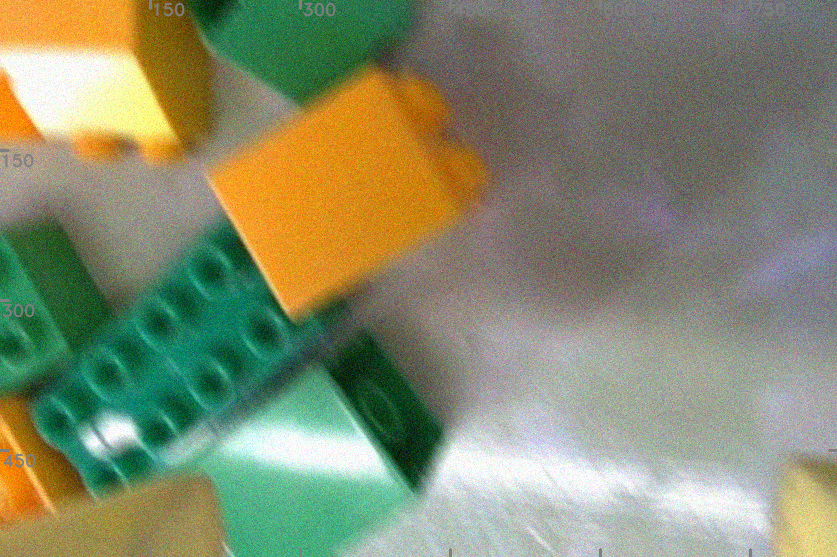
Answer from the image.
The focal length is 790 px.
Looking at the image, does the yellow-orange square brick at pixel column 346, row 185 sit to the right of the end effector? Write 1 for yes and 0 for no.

0

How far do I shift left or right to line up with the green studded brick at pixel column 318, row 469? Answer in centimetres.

3.3 cm left, roughly.

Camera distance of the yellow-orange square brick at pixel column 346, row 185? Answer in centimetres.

I'd estimate 14.3 cm.

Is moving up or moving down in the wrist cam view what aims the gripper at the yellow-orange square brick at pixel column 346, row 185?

Nudge it up.

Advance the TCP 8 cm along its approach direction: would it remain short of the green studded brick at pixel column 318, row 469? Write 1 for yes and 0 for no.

0

